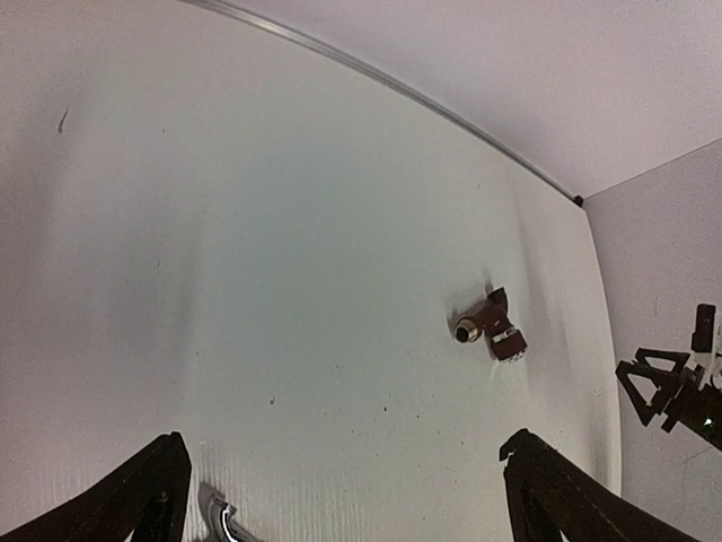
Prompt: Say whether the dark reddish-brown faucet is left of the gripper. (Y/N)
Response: N

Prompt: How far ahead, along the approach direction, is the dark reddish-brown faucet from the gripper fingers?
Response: ~27.2cm

